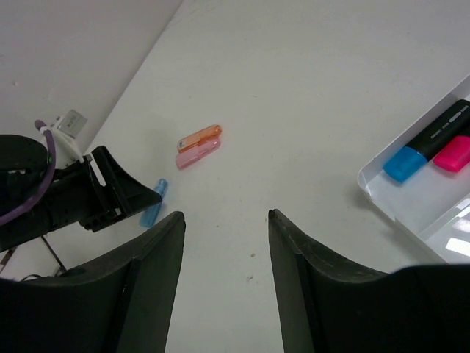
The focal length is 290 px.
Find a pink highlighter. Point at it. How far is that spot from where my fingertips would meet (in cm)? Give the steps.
Where the fingertips would meet: pixel (226, 216), depth ≈ 14.9 cm
Pink highlighter: pixel (188, 157), depth ≈ 47.4 cm
Ahead = object depth − fingertip depth = 47.4 − 14.9 = 32.5 cm
Right of the fingertips ≈ -7.3 cm
Down from the fingertips ≈ -5.3 cm
Total distance = √(ahead² + right² + down²) = √(32.5² + (-7.3)² + (-5.3)²) = 33.7 cm
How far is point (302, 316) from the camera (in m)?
0.071
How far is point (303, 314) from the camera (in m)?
0.070
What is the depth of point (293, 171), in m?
0.374
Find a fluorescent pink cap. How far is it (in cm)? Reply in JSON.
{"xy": [452, 158], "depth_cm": 26.9}
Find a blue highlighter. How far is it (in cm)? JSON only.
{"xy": [144, 222], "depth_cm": 46.4}
